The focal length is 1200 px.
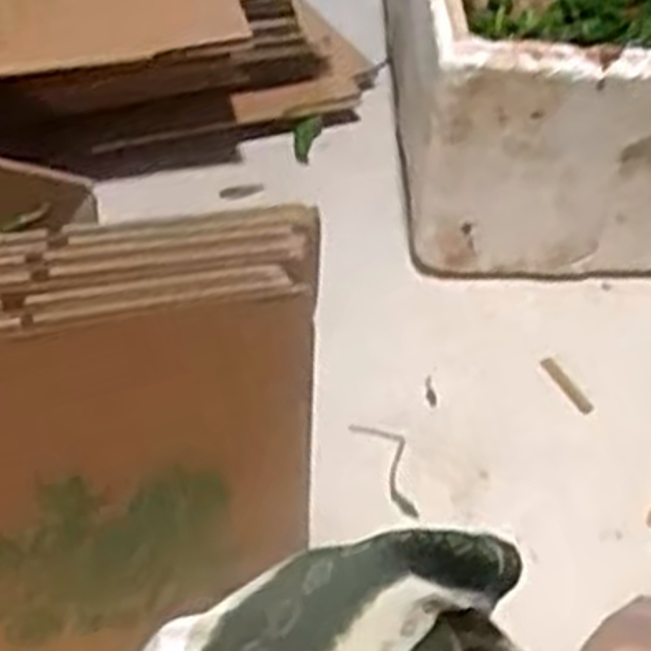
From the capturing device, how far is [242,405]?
683mm

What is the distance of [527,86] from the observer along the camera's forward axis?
38.39 inches

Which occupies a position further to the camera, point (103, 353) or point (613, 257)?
point (613, 257)

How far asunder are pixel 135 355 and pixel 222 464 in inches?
4.23

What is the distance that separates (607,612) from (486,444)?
0.562 feet

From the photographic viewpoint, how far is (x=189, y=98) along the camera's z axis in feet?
3.946

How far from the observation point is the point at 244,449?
2.315ft

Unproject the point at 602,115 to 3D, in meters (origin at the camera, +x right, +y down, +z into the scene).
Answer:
(0.236, -0.179, 1.000)

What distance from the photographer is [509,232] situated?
1.095 metres

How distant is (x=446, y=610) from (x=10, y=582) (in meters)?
0.353

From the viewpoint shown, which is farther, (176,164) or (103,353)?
(176,164)

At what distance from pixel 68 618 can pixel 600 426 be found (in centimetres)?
48.7

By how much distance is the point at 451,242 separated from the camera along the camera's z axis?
1097 mm

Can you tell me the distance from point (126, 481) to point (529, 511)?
1.238 ft

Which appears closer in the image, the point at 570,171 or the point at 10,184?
the point at 10,184

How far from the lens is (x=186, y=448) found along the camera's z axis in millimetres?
689

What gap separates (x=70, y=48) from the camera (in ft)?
3.552

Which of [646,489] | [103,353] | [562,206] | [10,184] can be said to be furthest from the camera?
[562,206]

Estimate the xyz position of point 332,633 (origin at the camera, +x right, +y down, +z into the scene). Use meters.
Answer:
(0.002, 0.099, 0.396)

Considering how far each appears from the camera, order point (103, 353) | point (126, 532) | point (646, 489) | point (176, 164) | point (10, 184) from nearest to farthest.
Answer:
point (103, 353) < point (126, 532) < point (10, 184) < point (646, 489) < point (176, 164)

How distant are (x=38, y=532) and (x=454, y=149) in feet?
1.648

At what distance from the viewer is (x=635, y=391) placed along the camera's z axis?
104.0 centimetres

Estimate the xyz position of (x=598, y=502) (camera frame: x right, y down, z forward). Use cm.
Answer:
(21.8, 14.1, 95.5)
